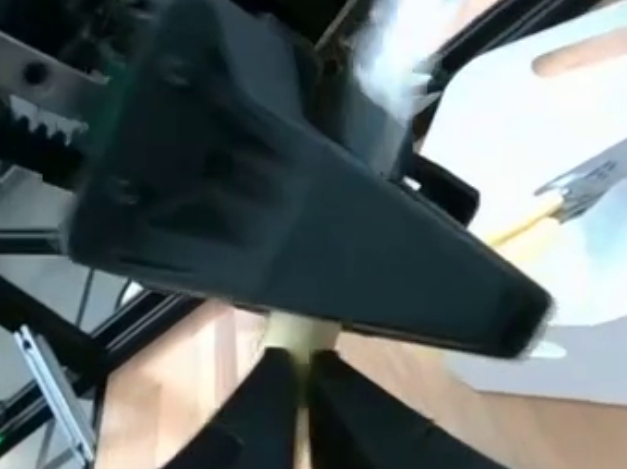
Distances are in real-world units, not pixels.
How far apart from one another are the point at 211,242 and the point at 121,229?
18 mm

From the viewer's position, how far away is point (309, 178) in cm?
10.7

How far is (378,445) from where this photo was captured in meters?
0.069

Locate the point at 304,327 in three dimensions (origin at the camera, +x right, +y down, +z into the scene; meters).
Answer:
(-0.002, 0.017, 0.105)

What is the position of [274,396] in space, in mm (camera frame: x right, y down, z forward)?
(-6, 23, 83)

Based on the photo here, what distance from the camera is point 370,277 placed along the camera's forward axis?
0.101m

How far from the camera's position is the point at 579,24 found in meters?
0.361

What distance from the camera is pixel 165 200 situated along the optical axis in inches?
4.42

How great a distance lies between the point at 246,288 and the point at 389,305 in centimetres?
2.6

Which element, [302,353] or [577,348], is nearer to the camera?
[302,353]

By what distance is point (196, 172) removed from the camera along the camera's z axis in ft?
0.368

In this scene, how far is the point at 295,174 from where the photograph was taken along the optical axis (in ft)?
0.354

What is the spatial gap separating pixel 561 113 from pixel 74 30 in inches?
12.94

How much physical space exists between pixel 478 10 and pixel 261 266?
0.554 meters

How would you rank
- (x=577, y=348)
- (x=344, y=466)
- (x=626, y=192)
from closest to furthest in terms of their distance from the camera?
(x=344, y=466)
(x=577, y=348)
(x=626, y=192)

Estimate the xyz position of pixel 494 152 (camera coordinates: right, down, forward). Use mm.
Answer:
(108, -49, 385)

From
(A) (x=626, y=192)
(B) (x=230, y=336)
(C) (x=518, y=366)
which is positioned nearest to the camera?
(C) (x=518, y=366)

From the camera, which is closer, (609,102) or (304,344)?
(304,344)

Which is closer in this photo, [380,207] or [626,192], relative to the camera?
[380,207]

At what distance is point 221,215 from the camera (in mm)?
113

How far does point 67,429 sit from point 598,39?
542mm

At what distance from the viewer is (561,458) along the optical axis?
28.8 centimetres

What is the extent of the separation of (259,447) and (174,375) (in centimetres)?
51.3
